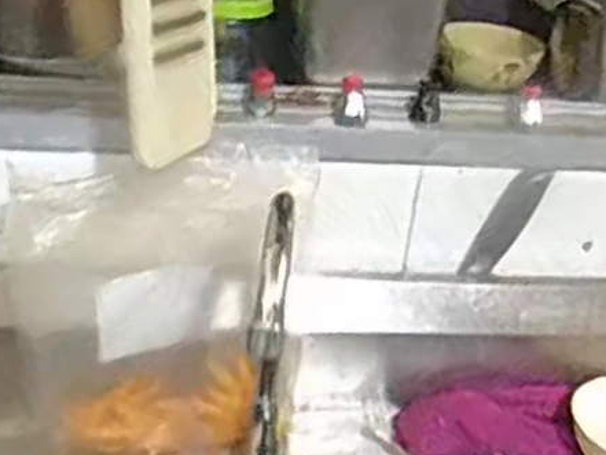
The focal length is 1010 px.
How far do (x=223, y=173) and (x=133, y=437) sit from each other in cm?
25.3

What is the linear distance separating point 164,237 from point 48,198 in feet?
0.333

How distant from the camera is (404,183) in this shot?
88.6 cm

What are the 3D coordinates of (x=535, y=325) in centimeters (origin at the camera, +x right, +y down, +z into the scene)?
(21.1, 8.8, 91.3)

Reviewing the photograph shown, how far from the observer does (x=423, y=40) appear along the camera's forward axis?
91.9 centimetres

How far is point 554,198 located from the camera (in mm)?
918

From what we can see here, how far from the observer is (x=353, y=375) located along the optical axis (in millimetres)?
932

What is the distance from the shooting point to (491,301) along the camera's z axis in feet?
2.986

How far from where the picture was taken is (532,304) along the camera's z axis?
35.73 inches

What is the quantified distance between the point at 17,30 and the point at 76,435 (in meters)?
0.357

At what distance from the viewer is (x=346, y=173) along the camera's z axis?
34.11 inches

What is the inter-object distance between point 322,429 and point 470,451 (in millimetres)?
139

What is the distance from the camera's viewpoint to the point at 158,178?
2.556 feet

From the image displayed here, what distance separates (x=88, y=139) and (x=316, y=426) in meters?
0.321

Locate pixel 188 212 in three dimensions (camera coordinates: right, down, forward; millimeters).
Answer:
(-89, -12, 792)

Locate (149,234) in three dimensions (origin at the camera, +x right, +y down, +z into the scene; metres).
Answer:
(-0.121, 0.005, 0.793)

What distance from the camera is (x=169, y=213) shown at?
0.790 metres
